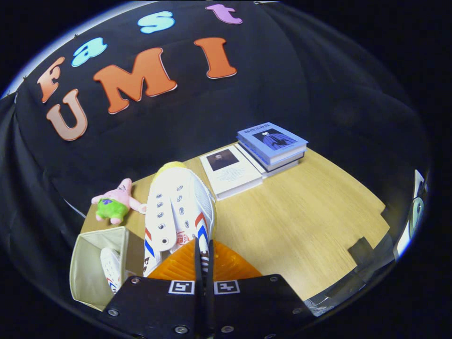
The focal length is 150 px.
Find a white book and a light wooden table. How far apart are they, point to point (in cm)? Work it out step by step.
White book: pixel (230, 172), depth ≈ 52.8 cm
Light wooden table: pixel (304, 211), depth ≈ 33.7 cm
Offset in the image plane ≈ 21.2 cm
Depth offset = 52.8 - 33.7 = 19.1 cm
Straight-line distance = √(offset in the image plane² + depth offset²) = √(21.2² + 19.1²) = 28.5 cm
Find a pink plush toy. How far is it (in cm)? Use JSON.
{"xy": [117, 203], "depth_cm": 49.2}
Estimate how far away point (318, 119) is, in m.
0.73
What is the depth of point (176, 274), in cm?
8.2
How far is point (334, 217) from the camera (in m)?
0.28
